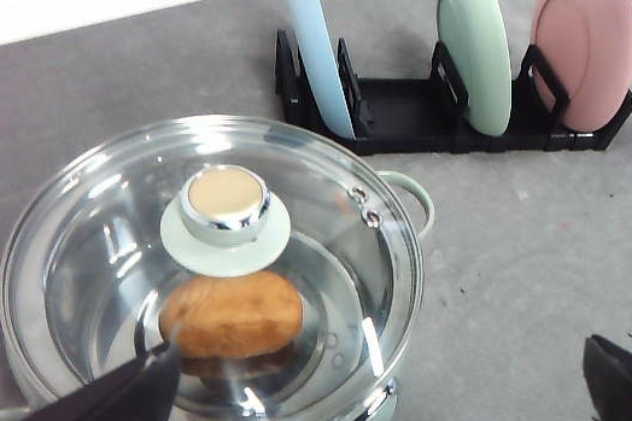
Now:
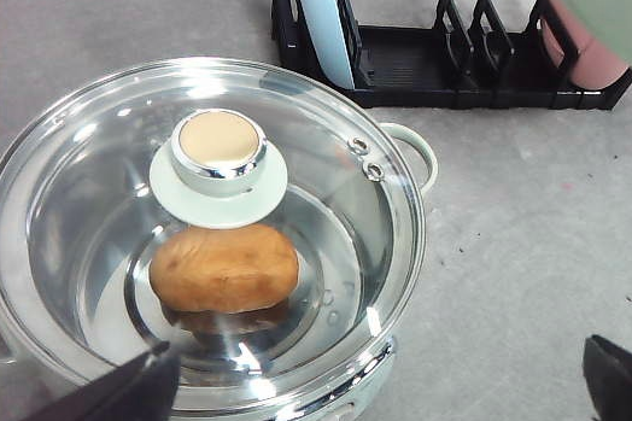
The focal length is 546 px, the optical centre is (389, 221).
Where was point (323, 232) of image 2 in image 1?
[327, 276]
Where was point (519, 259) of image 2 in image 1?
[519, 299]
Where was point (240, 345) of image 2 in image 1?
[246, 390]
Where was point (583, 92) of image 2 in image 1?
[576, 134]
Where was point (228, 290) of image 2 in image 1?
[235, 335]
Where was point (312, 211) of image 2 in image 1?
[316, 257]
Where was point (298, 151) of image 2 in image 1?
[301, 199]
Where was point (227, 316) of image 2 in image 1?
[234, 361]
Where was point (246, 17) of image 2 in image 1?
[252, 74]
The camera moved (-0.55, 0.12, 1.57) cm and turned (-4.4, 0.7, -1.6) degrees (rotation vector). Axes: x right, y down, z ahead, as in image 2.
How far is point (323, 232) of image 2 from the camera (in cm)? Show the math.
In image 1: (327, 276)
Lens distortion: small
Corrected for the turn = (327, 276) rotated by (4.4, -0.7, 1.6) degrees = (320, 232)
Parallax in x = 320 - 323 = -3 px, too small to triangulate
Depth ≈ 44.5 cm
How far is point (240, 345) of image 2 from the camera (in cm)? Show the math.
In image 1: (246, 390)
Lens distortion: small
Corrected for the turn = (246, 390) rotated by (4.4, -0.7, 1.6) degrees = (238, 341)
Parallax in y = 341 - 345 = -4 px, too small to triangulate
Depth ≈ 39.3 cm
